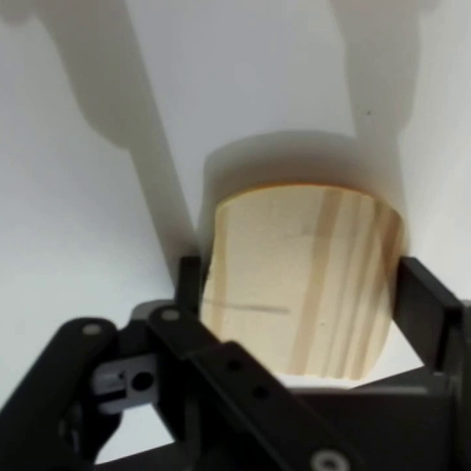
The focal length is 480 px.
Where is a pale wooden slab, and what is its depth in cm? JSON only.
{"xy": [309, 237], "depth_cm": 15.3}
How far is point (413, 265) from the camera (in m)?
0.154
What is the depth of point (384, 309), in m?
0.163
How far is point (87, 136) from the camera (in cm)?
14.8
